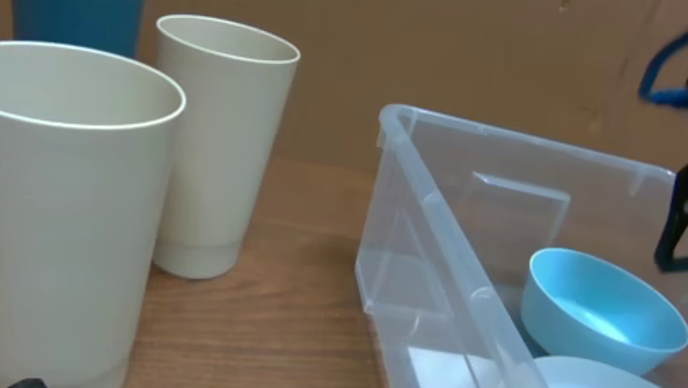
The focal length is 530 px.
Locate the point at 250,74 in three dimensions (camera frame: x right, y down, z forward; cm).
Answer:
(-5.3, -6.8, 30.1)

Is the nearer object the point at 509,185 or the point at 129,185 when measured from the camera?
the point at 129,185

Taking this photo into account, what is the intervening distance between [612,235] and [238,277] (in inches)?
13.00

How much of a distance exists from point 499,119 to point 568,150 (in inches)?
7.49

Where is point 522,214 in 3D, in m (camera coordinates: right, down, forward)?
(0.151, 0.018, 0.458)

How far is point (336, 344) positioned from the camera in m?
0.36

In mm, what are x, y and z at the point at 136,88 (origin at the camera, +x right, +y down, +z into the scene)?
(-96, -48, 241)

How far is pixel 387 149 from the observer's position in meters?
0.36

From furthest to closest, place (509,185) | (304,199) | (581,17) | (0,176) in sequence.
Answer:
(581,17), (304,199), (509,185), (0,176)

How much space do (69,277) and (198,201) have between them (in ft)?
0.46

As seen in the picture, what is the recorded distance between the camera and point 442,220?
258 millimetres

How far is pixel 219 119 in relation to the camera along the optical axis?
311mm

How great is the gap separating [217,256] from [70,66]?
17.6 centimetres

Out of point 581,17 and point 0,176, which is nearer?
point 0,176

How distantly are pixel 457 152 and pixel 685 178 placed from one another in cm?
15.4

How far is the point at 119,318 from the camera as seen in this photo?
9.46 inches

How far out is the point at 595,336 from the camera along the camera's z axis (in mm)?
356

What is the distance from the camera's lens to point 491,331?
19.4cm

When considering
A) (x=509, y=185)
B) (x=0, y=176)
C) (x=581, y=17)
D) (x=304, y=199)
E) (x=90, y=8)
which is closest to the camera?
(x=0, y=176)

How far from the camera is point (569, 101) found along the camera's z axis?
624 millimetres

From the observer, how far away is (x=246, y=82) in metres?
0.30

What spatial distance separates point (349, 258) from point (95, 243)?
0.28m

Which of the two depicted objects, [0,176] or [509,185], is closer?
[0,176]
